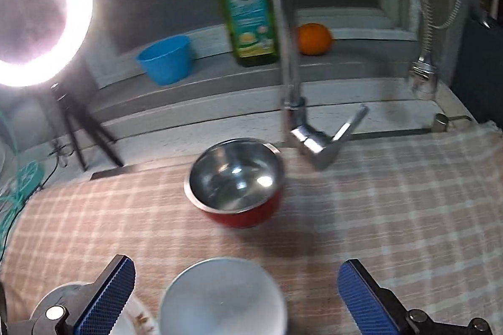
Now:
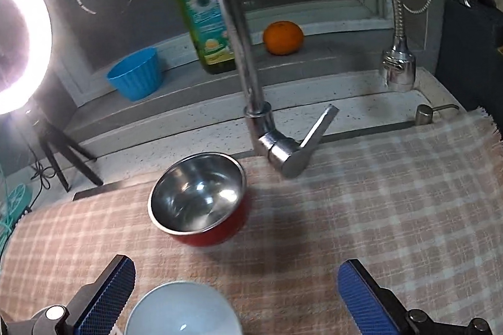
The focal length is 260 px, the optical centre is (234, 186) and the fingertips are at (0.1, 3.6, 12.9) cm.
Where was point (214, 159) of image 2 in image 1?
[253, 145]
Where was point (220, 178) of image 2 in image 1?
[257, 164]
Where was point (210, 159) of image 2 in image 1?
[250, 145]
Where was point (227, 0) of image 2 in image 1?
out of view
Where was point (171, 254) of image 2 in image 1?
[202, 235]
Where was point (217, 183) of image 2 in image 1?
[254, 169]
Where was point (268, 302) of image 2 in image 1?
[299, 283]
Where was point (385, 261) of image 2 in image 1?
[404, 251]
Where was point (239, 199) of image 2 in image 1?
[275, 185]
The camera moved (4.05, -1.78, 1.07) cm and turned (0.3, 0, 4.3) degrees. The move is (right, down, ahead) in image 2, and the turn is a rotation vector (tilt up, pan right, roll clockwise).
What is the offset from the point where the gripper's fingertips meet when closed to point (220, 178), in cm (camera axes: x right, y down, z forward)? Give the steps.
Match in image 1: (257, 164)
Lens distortion: small
Without the rotation = (257, 164) rotated by (-0.3, 0, -4.3) degrees = (255, 164)
Shift in x = 255 − 220 = 35 px
Pixels from centre = 255 − 234 = 21 px
Depth = (focal length × move right − pixels from centre × move ahead) ÷ shift = (260 × 4.05 − 21 × 1.07) ÷ 35 = (1053 − 22.47) ÷ 35 = 1030.53 ÷ 35 = 29.4 cm
Right of the camera = (x − centre x) × depth ÷ focal length = (220 − 234) × 29.4 ÷ 260 = -1.6 cm
Down from the camera = (y − centre y) × depth ÷ focal length = (178 − 186) × 29.4 ÷ 260 = -0.9 cm
From the fingertips = (right, down, depth) − fingertips = (-1.6, -0.9, 29.4) − (0.1, 3.6, 12.9) = (-1.7, -4.5, 16.5) cm
Would closing now pinch that exact spot? no
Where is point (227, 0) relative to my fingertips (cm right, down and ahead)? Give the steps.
Match in image 1: out of view, so can't triangulate
Depth by eye ≈ 19.6 cm
Right of the camera ≈ -0.7 cm
Down from the camera ≈ -17.4 cm
From the fingertips = (right, down, depth) − fingertips = (-0.7, -17.4, 19.6) − (0.1, 3.6, 12.9) = (-0.8, -21.0, 6.7) cm
Would closing now pinch that exact spot? no
